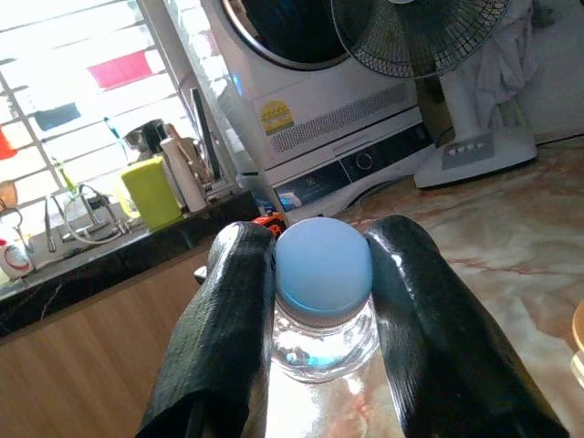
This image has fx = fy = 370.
From the lens, the pale blue cap at (322, 261) is about 9.2 cm away.
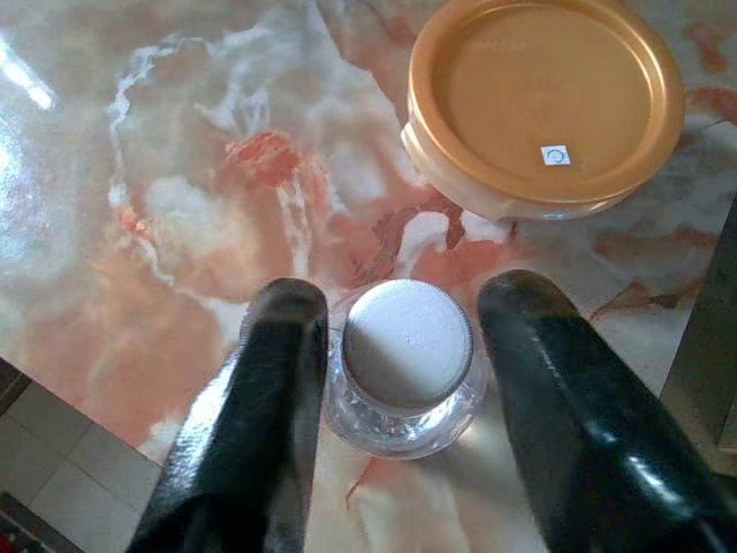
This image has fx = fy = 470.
From the lens, the white cap at (409, 343) is about 9.9 cm away.
